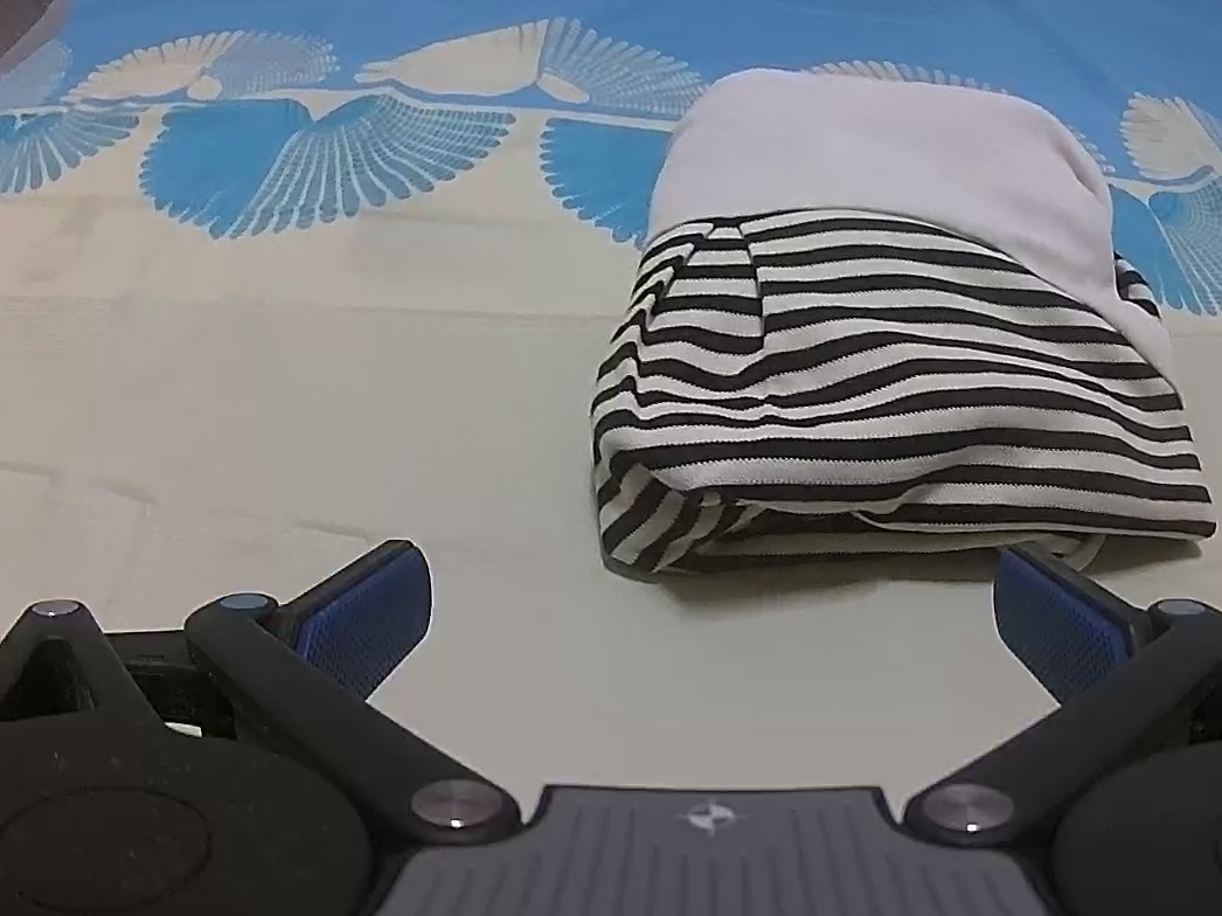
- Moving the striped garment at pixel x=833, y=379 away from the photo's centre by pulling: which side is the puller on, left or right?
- right
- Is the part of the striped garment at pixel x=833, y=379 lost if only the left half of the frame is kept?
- yes
